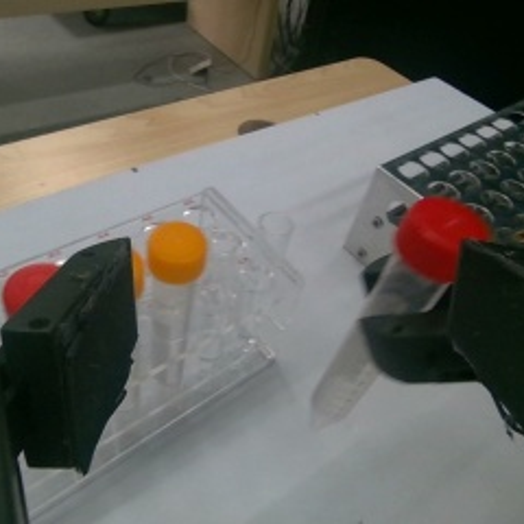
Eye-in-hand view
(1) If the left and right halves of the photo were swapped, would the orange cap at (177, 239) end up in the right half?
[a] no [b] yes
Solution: [b] yes
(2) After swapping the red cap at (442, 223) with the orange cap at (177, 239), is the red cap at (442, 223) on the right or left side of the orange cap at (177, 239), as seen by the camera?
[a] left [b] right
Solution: [a] left
